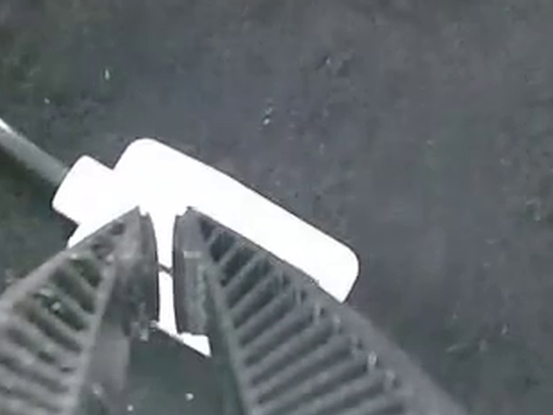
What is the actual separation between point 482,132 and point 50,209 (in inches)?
3.72

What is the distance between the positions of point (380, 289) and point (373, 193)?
0.79 inches

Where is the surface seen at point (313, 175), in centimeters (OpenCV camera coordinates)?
(0.8, -0.7, 17.3)

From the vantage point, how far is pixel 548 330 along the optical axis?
0.585 ft

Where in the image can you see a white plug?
(250, 230)

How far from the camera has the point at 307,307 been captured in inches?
4.25

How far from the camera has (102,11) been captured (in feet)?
0.552

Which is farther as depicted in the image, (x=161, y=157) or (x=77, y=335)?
(x=161, y=157)

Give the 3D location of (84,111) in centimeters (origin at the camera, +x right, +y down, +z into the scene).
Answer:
(-4.0, -2.0, 16.5)

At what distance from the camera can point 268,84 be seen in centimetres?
17.3

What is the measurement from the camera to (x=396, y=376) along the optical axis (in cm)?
9.6

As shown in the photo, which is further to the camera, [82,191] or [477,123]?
[477,123]

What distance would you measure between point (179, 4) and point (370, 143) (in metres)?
0.051

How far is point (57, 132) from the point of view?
16.4cm

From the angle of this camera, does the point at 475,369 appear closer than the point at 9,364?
No

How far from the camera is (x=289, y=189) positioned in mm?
172

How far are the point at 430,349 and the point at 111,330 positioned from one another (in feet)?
0.279

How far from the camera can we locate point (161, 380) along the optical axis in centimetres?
16.2
